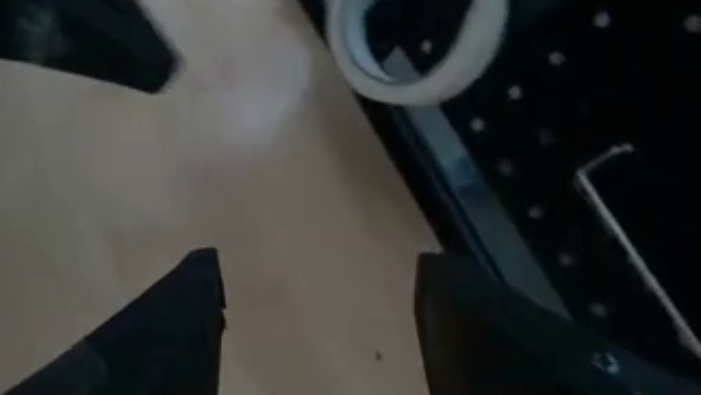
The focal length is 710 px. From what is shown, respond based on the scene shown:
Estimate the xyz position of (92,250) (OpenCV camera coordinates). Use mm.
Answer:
(-122, 25, 321)

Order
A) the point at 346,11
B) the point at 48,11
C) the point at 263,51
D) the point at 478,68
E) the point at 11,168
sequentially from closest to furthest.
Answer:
the point at 48,11
the point at 11,168
the point at 478,68
the point at 346,11
the point at 263,51

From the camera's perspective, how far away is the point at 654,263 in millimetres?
399

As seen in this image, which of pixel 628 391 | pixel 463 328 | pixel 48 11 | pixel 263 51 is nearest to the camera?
pixel 628 391

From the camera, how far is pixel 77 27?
189mm

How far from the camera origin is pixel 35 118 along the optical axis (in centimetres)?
34.1

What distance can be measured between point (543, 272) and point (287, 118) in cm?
18.0

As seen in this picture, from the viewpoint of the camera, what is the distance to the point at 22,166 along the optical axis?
1.060 feet

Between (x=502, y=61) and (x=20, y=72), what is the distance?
0.28m

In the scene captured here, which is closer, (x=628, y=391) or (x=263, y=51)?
(x=628, y=391)

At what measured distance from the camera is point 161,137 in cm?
38.1

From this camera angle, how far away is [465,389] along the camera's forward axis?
0.09m

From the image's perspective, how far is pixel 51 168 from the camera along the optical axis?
0.33 m

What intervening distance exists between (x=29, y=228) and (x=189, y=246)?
80 mm

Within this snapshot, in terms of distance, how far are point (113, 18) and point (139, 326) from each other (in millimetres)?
141

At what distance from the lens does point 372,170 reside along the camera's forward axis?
46.3cm

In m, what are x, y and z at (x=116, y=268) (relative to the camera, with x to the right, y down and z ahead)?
(-0.111, 0.033, 0.324)

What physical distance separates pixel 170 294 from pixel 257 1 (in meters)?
0.44

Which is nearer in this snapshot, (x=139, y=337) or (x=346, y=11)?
(x=139, y=337)

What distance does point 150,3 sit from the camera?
433 mm

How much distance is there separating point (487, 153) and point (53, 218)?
0.869ft

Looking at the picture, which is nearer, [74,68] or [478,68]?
[74,68]

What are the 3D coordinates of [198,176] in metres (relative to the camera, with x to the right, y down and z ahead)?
(-0.084, -0.011, 0.381)
